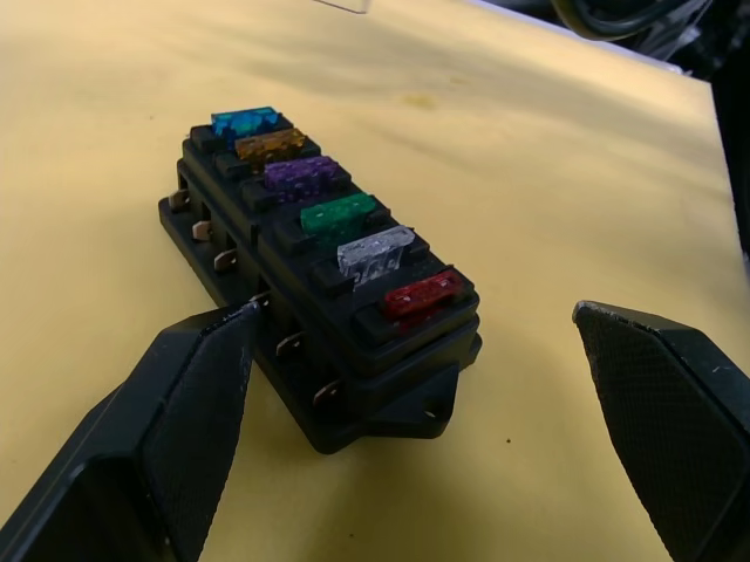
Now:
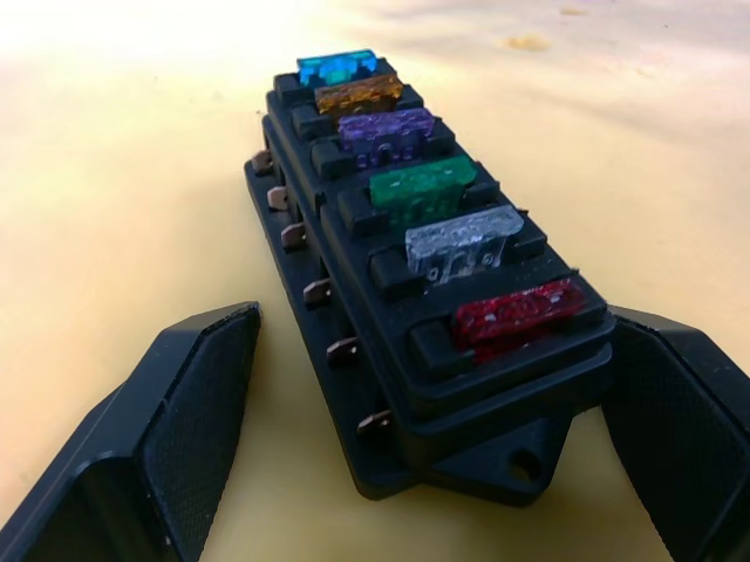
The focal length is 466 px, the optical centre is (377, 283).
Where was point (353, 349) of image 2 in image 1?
on the gripper
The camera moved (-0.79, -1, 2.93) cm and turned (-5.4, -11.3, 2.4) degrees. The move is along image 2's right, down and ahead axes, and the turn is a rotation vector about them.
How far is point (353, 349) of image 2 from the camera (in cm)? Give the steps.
Match in image 1: it moves with the camera, so can't triangulate
Depth by eye ≈ 8.6 cm
